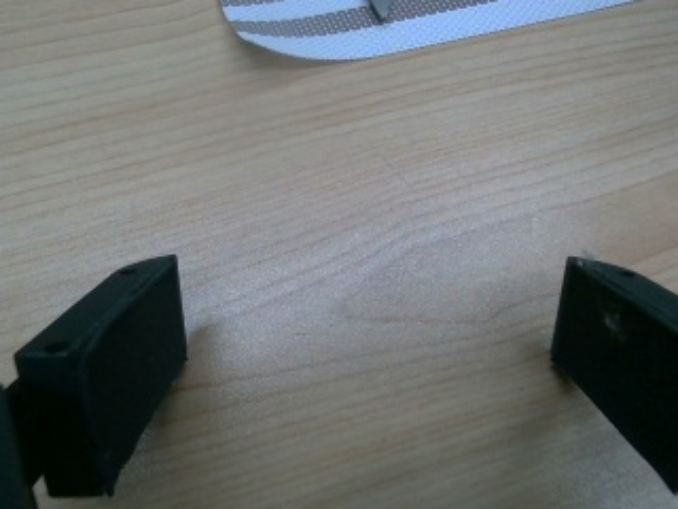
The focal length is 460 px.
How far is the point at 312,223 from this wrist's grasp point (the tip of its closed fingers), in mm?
21

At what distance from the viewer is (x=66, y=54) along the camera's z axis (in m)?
0.14

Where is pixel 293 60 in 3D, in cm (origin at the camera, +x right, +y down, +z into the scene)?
(-1.5, -6.2, 14.7)

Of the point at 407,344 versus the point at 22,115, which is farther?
the point at 22,115

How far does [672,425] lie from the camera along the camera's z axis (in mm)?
66

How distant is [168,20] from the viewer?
0.15 metres

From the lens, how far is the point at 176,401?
0.10 m

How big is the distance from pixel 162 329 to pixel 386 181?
0.07 meters

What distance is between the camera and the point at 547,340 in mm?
106

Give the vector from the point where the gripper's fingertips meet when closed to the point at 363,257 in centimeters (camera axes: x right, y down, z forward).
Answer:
(0.0, -0.7, 0.1)

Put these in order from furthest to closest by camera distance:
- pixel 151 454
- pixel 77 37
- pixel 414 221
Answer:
pixel 77 37 → pixel 414 221 → pixel 151 454

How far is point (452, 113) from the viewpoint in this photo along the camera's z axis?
13.8 cm

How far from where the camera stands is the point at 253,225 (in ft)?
0.39

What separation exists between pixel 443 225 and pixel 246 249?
51mm

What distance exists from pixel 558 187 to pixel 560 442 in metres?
0.07

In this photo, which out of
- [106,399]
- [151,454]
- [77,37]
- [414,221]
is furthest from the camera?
[77,37]

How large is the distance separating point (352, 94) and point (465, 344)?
82mm

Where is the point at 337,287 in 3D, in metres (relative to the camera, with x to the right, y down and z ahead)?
(0.000, 0.008, 0.110)

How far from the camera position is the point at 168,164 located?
12.5cm

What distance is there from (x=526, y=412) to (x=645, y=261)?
0.05 metres

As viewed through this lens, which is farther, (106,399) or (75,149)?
(75,149)

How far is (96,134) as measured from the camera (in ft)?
0.42

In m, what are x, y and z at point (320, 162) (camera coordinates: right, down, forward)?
(-0.005, -0.026, 0.128)

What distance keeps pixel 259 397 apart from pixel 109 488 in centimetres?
3.7

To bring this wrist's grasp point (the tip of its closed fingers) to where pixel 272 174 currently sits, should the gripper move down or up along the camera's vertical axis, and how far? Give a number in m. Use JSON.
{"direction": "up", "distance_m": 0.029}

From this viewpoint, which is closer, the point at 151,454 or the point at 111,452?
the point at 111,452

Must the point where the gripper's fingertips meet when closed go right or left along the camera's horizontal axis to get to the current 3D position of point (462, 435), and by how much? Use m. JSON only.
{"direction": "right", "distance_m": 0.020}
